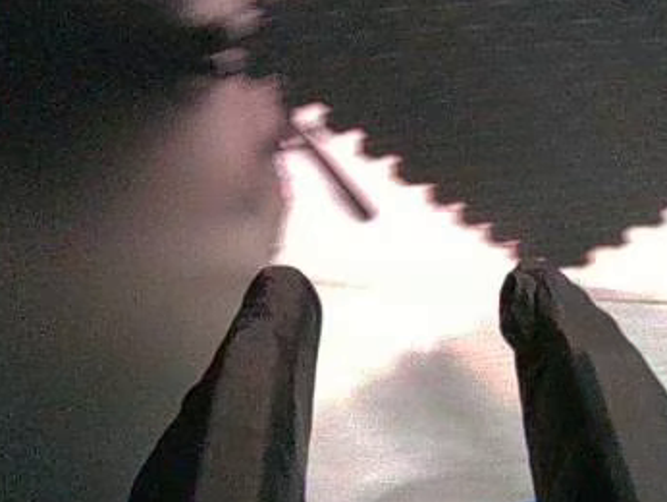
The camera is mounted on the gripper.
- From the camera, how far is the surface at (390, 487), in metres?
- 0.785 m
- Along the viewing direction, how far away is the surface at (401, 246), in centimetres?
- 94.7 cm
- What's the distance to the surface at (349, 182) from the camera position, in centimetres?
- 97.5 cm
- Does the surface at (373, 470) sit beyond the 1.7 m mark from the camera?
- no
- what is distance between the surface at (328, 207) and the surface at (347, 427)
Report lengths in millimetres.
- 285 mm
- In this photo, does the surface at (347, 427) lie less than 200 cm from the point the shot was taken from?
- yes
